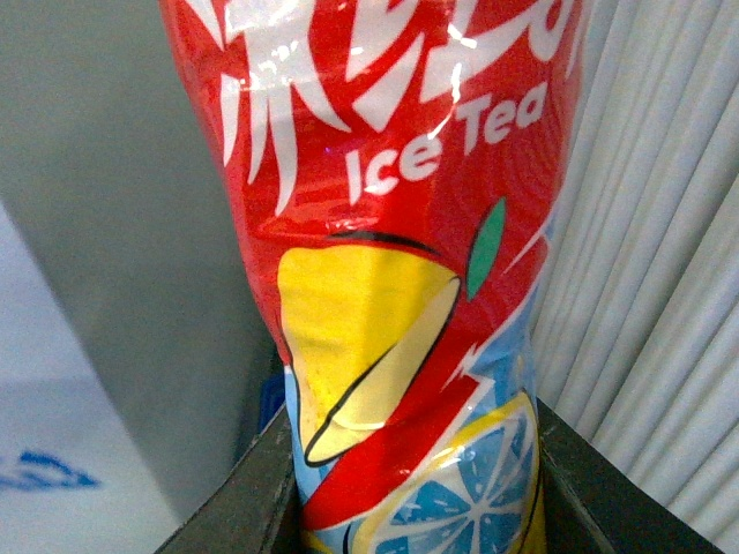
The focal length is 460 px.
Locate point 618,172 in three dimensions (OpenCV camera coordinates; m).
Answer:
(0.263, -0.117, 0.484)

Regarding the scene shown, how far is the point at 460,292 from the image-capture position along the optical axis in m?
0.062

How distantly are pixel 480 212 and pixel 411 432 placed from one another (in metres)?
0.031

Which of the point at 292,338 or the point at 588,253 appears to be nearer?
the point at 292,338

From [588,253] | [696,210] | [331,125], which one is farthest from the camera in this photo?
[588,253]

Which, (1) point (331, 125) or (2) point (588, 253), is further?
(2) point (588, 253)

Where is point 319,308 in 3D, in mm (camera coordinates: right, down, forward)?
(-7, 4, 62)

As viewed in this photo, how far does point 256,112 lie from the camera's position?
6.2cm

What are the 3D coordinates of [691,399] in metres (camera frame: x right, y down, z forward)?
(0.282, 0.103, 0.400)

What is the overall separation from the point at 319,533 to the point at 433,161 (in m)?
0.057

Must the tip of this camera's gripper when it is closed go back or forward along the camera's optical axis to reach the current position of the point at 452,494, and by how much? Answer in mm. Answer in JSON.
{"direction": "back", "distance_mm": 37}

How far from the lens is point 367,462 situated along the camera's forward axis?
6.4 cm

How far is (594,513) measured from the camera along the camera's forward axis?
0.063 meters

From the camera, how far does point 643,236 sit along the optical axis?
1.493ft

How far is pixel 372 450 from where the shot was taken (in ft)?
0.208

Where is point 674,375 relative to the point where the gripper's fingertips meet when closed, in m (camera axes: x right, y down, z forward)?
(0.273, 0.063, 0.319)

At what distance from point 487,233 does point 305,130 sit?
28mm

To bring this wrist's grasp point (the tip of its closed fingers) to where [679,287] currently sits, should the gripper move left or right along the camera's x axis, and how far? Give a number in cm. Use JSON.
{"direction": "right", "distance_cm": 27.2}

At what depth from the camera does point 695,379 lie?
39.3 centimetres

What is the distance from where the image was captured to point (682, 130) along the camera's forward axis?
39.2 centimetres

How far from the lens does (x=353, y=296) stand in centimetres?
6.0

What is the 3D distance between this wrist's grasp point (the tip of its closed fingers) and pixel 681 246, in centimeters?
41.9

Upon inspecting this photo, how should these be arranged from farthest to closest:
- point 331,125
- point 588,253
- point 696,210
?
point 588,253, point 696,210, point 331,125

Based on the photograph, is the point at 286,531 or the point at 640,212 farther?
the point at 640,212

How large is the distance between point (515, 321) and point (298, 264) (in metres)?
0.032

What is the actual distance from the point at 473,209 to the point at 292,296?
0.027 meters

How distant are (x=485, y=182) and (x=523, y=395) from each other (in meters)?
0.033
